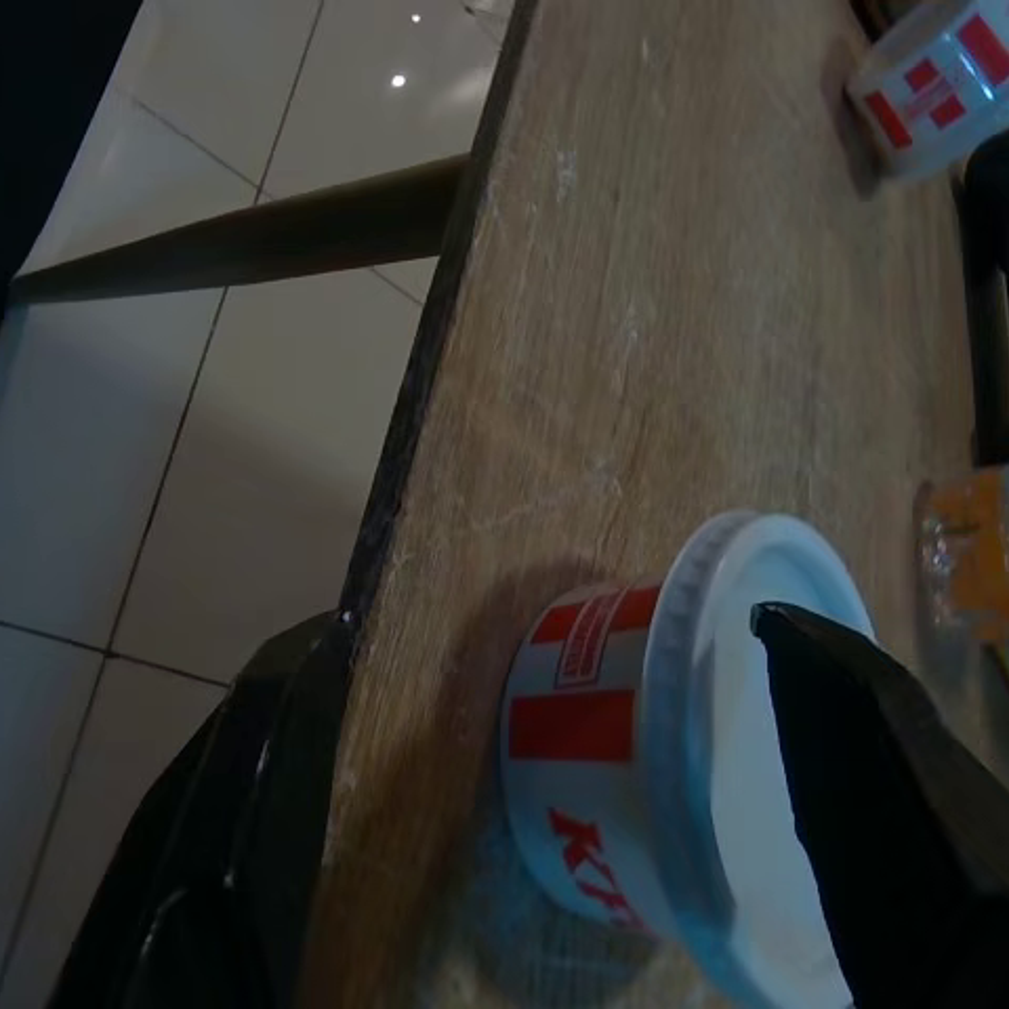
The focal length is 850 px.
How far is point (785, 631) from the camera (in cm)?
10.1
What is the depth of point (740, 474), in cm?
20.6
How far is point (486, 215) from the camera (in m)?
0.148
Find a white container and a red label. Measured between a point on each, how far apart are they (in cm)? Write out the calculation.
White container: pixel (646, 789), depth ≈ 10.7 cm
Red label: pixel (585, 860), depth ≈ 11.9 cm
Offset across the image ≈ 1.5 cm
Depth offset = 11.9 − 10.7 = 1.2 cm
Straight-line distance = √(offset across the image² + depth offset²) = √(1.5² + 1.2²) = 1.9 cm
